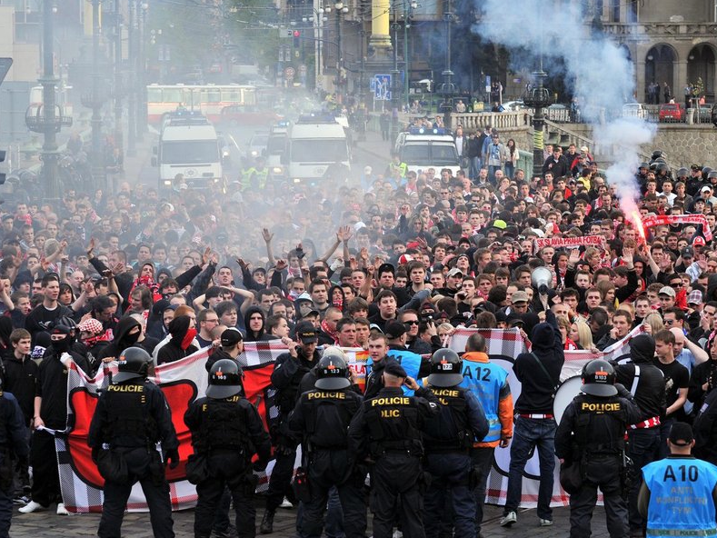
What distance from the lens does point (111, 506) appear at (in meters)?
11.3

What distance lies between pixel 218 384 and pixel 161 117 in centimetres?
4868

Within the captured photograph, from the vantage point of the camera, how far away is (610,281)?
15.2m

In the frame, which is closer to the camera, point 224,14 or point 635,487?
point 635,487

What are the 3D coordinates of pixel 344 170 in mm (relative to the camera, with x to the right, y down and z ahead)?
(-342, -2471, 38151)

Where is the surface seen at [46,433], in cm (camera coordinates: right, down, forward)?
(-268, 141, 1304)

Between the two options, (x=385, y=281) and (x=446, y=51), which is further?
(x=446, y=51)

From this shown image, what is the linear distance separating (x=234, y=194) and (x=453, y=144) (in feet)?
29.4

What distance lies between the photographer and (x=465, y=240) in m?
19.8

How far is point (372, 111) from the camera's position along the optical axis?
6564 cm

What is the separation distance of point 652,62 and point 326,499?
66.1 meters

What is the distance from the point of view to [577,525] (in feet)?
36.1

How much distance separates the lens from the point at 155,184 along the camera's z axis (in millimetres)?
44221

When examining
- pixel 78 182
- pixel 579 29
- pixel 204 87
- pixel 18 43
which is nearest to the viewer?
pixel 78 182

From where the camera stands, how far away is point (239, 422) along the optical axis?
11.2 meters

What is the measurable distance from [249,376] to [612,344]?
10.3 feet

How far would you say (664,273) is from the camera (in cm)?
1691

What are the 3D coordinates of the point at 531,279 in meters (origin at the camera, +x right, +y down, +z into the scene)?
(1.86, 0.11, 16.43)

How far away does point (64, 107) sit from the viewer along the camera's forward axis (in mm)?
58739

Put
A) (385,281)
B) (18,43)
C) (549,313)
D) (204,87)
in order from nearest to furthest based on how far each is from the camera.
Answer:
(549,313) → (385,281) → (204,87) → (18,43)

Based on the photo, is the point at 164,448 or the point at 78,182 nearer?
the point at 164,448

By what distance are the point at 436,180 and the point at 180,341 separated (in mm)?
18434

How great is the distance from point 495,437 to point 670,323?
218 cm
